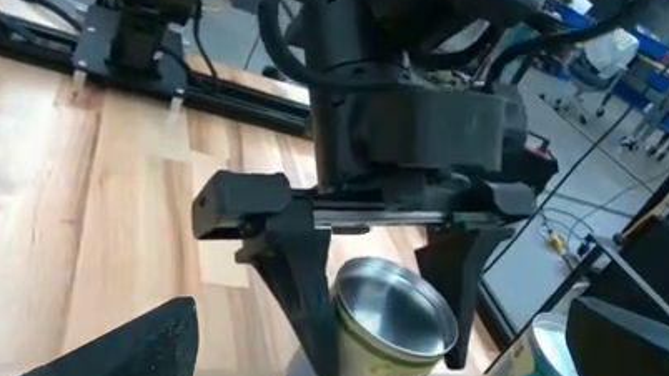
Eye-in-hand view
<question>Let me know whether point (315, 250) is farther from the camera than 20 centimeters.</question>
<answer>Yes</answer>
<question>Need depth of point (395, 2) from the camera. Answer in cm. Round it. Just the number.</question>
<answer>26</answer>
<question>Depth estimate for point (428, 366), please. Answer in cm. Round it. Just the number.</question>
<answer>26</answer>
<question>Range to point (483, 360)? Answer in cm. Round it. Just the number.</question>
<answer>50</answer>
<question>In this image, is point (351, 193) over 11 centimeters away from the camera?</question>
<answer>Yes</answer>
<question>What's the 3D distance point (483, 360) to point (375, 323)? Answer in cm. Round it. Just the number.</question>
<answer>30</answer>
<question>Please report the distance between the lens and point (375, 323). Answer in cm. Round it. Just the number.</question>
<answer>25</answer>
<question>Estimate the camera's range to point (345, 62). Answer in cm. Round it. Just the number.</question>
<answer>28</answer>
